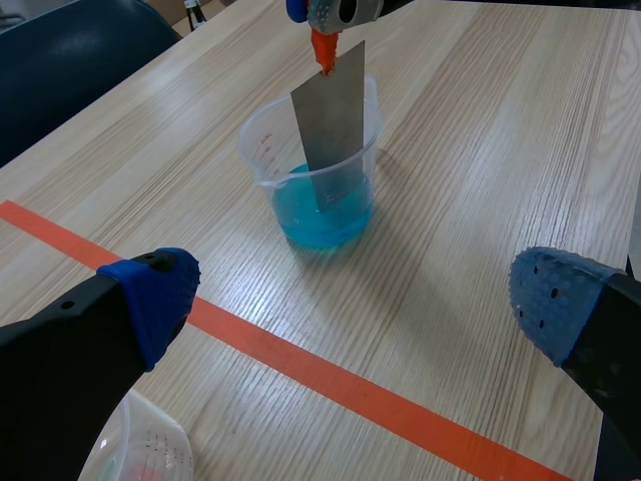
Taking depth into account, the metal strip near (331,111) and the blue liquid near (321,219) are 73 mm apart.
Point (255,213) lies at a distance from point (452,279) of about 168 mm.
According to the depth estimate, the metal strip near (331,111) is 225 mm from the camera.
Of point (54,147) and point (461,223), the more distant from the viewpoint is point (54,147).
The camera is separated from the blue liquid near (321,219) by 268 mm.
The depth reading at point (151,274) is 90 mm.
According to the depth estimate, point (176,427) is 222 mm from the camera.
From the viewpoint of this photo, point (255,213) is 335 mm away.
